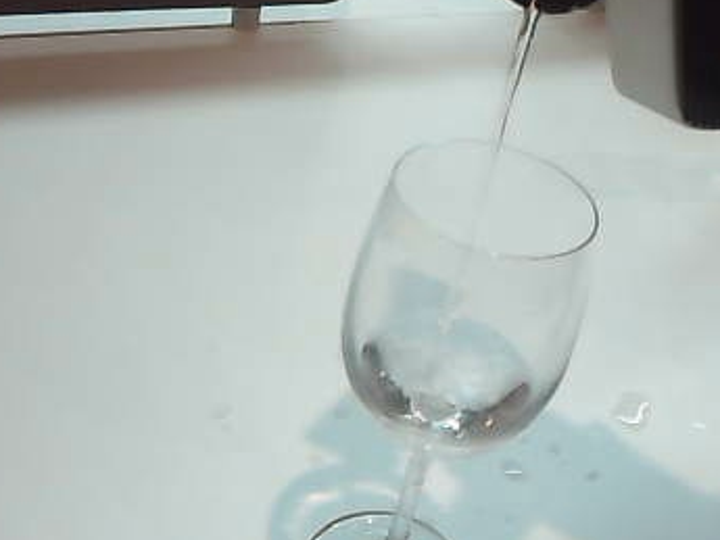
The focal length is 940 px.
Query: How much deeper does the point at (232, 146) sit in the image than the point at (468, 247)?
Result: approx. 39.9 centimeters
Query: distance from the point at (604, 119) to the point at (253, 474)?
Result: approx. 49.9 centimeters
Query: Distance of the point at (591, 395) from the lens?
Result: approx. 51.9 centimeters
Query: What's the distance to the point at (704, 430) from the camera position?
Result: approx. 51.1 centimeters
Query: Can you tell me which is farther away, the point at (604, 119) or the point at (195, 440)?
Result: the point at (604, 119)
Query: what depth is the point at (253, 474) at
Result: approx. 44.0 centimeters
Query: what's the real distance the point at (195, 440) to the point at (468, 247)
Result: approx. 23.2 centimeters
